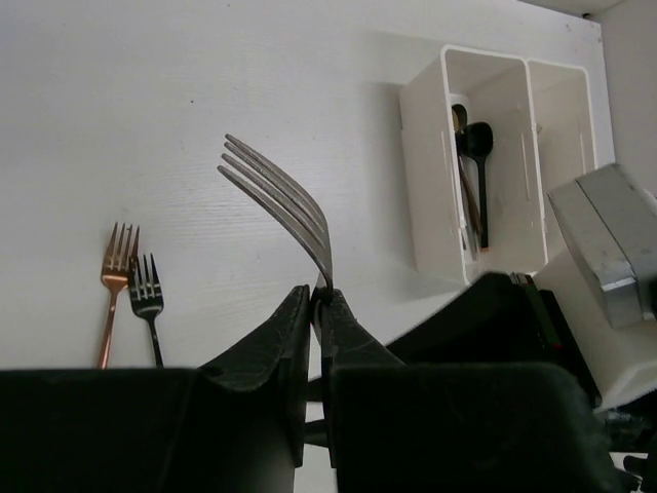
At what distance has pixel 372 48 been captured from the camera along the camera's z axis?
1.633 feet

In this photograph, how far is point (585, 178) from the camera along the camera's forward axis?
0.14m

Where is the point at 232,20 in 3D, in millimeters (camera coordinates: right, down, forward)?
(-103, -241, 413)

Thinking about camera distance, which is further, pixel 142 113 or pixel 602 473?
pixel 142 113

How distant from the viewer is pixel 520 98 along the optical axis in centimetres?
49.5

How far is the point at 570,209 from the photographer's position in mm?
133

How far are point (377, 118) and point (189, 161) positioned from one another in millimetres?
236

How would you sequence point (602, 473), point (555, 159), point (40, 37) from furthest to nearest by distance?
point (555, 159)
point (40, 37)
point (602, 473)

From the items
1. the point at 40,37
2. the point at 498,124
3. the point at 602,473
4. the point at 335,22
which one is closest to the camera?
the point at 602,473

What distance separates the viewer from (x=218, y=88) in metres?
0.40

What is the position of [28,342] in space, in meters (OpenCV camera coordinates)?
(-0.246, 0.073, 0.323)

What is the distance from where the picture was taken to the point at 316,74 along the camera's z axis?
18.05 inches

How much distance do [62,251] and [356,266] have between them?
0.29 metres

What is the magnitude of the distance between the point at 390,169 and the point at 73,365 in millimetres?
392

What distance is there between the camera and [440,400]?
3.2 cm

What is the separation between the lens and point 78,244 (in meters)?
0.34

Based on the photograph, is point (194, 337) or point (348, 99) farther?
point (348, 99)

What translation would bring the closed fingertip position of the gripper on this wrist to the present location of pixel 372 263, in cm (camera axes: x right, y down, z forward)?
(5.5, -0.3, 33.6)

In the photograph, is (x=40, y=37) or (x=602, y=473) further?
(x=40, y=37)

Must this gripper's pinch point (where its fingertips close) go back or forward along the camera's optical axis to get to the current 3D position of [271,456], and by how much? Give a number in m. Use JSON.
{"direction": "back", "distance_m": 0.086}

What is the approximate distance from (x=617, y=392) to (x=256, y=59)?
0.42 meters

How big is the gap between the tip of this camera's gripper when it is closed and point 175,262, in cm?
27.0

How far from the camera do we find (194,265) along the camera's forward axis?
1.271 feet

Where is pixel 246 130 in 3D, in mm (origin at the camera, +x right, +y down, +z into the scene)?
(-88, -126, 417)

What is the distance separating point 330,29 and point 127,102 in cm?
24.6

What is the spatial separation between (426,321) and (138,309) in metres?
0.28

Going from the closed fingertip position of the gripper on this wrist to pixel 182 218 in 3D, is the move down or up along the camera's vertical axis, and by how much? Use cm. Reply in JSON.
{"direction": "up", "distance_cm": 4.9}
